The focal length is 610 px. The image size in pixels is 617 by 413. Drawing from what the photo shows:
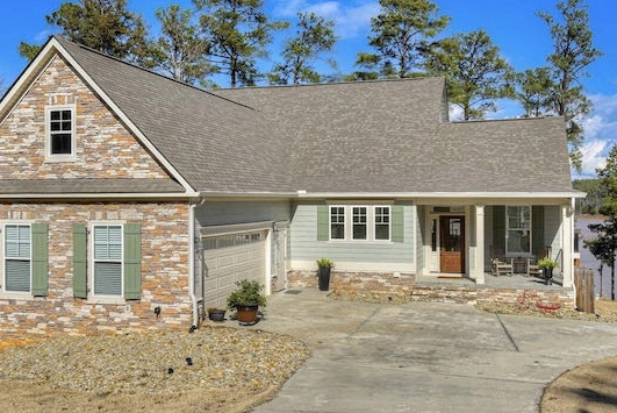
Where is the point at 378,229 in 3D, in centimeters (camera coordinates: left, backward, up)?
(-229, -2001, -76)

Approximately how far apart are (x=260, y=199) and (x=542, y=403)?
34.6 ft

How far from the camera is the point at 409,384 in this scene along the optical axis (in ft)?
33.9

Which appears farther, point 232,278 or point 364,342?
point 232,278

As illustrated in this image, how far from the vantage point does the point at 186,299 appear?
550 inches

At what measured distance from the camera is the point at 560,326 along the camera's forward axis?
51.6 feet

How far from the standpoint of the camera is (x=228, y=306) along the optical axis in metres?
15.1

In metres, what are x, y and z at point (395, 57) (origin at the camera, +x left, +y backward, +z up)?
(-5.74, -39.80, 9.80)

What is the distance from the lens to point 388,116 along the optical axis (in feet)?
75.2

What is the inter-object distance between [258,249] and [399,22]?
83.9ft

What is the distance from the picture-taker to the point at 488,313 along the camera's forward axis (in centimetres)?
1731

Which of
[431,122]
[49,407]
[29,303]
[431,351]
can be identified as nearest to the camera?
[49,407]

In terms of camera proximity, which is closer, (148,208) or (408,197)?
(148,208)

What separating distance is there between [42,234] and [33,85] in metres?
3.80

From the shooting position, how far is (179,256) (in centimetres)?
1401

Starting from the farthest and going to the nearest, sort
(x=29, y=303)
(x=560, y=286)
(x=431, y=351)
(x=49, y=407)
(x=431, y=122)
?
(x=431, y=122) > (x=560, y=286) > (x=29, y=303) > (x=431, y=351) > (x=49, y=407)

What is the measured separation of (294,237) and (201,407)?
1193cm

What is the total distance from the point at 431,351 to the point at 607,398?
11.7 feet

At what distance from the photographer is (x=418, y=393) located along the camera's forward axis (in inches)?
387

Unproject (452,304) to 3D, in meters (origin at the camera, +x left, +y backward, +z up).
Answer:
(-4.39, -18.67, -2.97)

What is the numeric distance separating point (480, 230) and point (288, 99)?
33.5 feet

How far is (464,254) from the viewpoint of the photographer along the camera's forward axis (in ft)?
70.1
